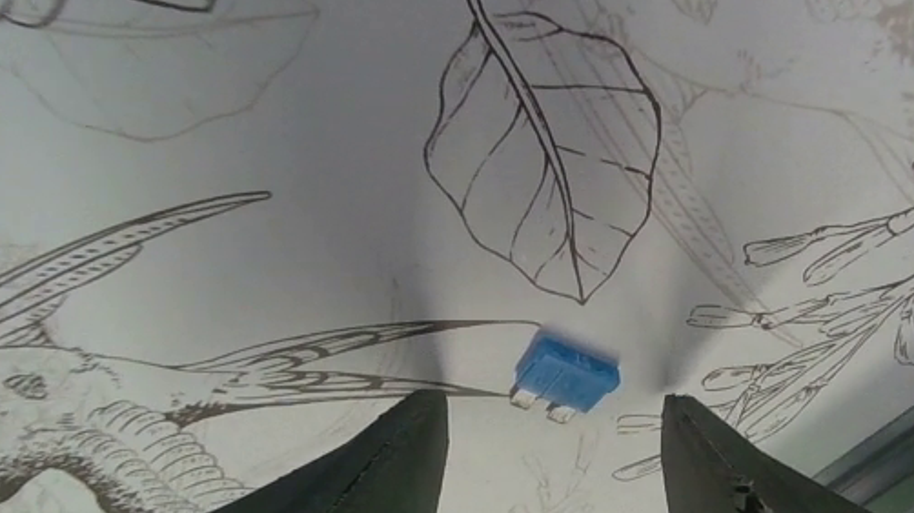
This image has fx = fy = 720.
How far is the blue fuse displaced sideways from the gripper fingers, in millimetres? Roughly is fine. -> right: 4
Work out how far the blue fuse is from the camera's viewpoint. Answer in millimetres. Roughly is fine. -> 151
